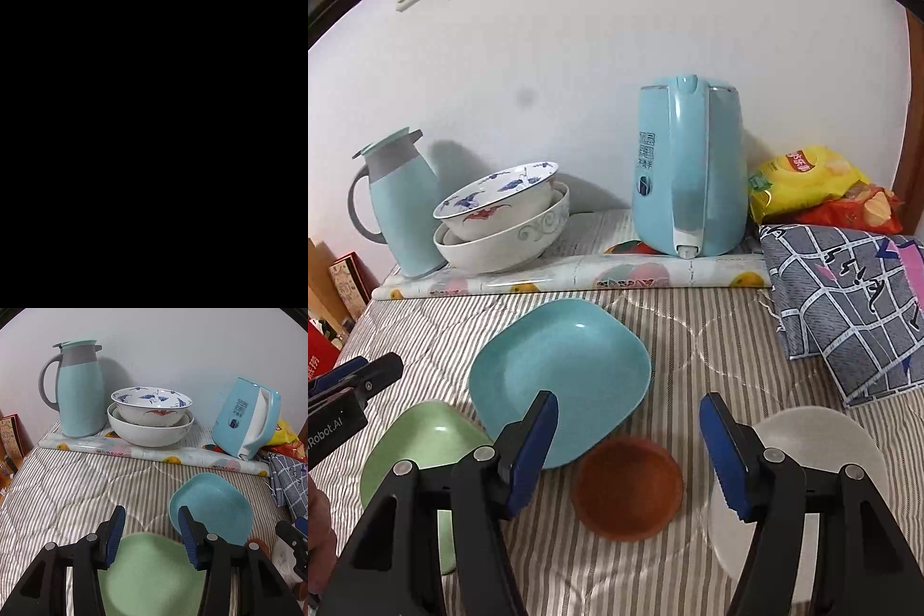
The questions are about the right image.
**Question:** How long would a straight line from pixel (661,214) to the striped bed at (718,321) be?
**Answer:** 0.13 m

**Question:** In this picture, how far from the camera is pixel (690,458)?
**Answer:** 0.19 m

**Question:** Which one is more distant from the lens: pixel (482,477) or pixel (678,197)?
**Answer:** Pixel (678,197)

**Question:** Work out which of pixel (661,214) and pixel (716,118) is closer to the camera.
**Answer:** Pixel (716,118)

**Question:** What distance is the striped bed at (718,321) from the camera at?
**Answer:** 0.27 m

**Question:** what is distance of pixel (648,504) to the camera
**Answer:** 0.16 m

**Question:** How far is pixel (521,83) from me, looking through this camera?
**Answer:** 0.32 m

